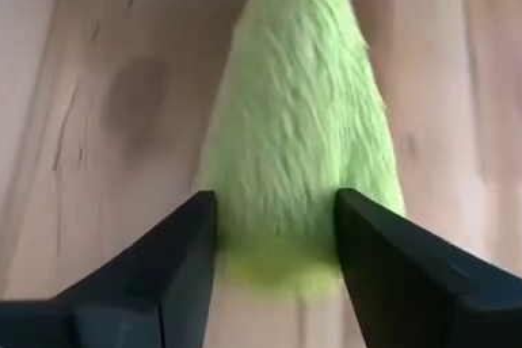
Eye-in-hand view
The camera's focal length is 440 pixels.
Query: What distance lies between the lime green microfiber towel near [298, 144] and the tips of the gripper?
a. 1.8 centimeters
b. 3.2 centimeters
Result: a
